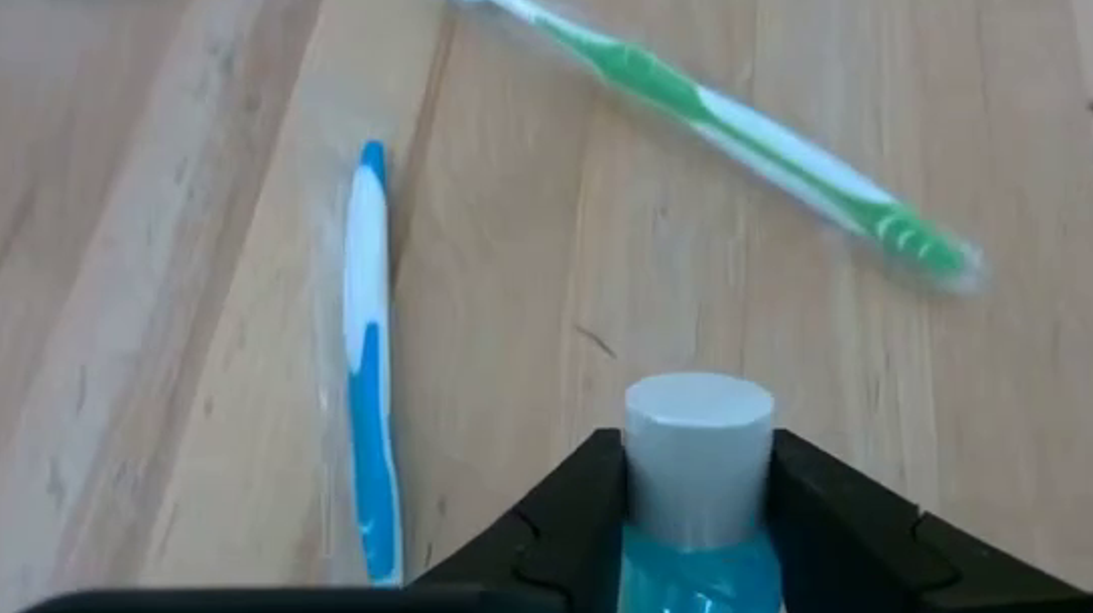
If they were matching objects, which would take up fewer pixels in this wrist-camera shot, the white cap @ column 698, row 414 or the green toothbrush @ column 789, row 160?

The green toothbrush

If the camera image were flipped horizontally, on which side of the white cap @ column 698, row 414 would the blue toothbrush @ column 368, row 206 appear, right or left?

Right

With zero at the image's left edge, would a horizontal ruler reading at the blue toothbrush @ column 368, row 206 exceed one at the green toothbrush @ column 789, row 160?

No

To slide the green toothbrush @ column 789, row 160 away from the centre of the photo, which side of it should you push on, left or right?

Left

